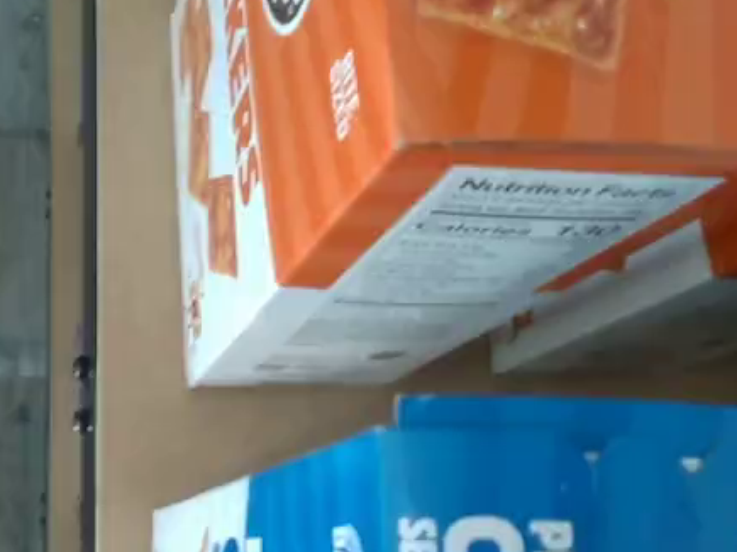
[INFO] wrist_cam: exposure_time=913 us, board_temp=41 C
(1) From the camera, how far is the surface at (x=475, y=17) (inches)? Answer in JSON.
Solution: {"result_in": 6.2}
(2) Do you think the surface at (x=216, y=202) or the surface at (x=97, y=293) is closer to the camera? Answer in JSON.
Solution: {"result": "surface at (x=216, y=202)"}
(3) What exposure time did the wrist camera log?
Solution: The logged exposure time was 913 us.
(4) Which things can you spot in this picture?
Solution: Orange-and-white food box, blue-and-white box, part of another white box, tan surface
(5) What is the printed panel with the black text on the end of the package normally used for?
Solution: It tells people about the nutritional content of the food, such as its calories.
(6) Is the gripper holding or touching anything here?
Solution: Nothing that can be seen.
(7) Compute the norm of the vector from the surface at (x=216, y=202) to the orange box at pixel (x=488, y=85). Measure in inches. Answer in JSON.
Solution: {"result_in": 5.5}
(8) Depth estimate for the orange box at pixel (x=488, y=85), please. Measure in inches. Answer in JSON.
Solution: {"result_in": 6.1}
